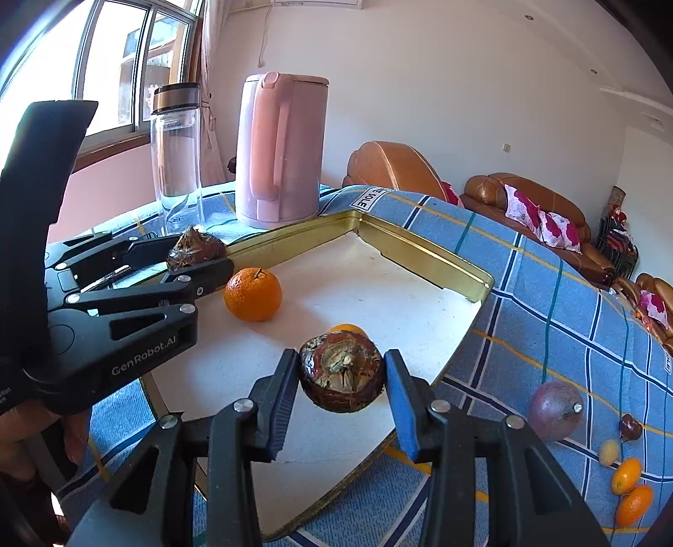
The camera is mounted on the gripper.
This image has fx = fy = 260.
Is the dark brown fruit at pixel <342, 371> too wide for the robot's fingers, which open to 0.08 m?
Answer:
no
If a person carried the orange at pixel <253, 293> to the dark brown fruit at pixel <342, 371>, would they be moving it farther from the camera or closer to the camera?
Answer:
closer
